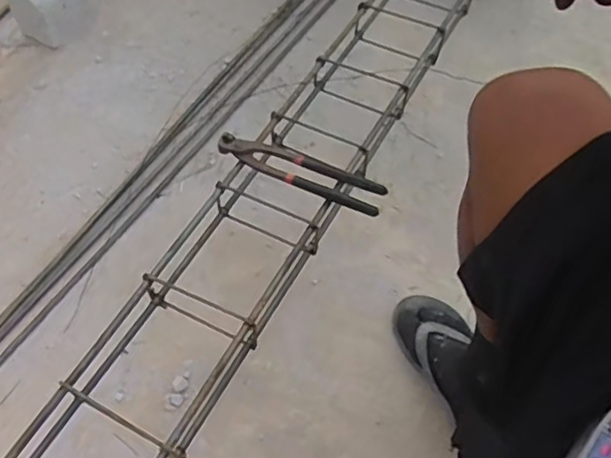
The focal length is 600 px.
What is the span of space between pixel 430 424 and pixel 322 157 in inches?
19.52

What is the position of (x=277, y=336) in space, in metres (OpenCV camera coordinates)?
(-0.041, 0.161, 0.894)

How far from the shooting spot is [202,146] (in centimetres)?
111.5

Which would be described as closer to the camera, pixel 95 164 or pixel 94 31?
pixel 95 164

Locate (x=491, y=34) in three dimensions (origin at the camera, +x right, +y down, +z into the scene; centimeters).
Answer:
(38.4, -40.2, 125.7)

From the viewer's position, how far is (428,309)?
90.3 centimetres

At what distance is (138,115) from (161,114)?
44 mm

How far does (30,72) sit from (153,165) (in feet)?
1.290

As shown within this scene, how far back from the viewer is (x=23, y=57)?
125.2 cm

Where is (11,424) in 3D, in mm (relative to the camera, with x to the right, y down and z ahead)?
(-420, 278, 848)

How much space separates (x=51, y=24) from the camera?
49.20 inches

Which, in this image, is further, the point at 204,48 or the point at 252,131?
the point at 204,48

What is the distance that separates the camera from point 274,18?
130.9cm

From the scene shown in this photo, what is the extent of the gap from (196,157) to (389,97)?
0.379m

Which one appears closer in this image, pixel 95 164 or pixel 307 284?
pixel 307 284

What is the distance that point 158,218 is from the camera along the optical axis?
1.042 metres

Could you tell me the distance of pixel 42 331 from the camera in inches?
35.30

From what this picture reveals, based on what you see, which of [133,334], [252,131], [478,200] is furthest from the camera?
[252,131]

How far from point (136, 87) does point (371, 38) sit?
0.506 metres

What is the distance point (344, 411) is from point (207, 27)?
90.6 cm

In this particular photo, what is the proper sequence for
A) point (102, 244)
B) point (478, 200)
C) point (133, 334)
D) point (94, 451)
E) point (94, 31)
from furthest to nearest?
point (94, 31), point (102, 244), point (133, 334), point (94, 451), point (478, 200)

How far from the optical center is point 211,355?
2.845 ft

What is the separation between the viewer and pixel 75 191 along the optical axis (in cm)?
105.9
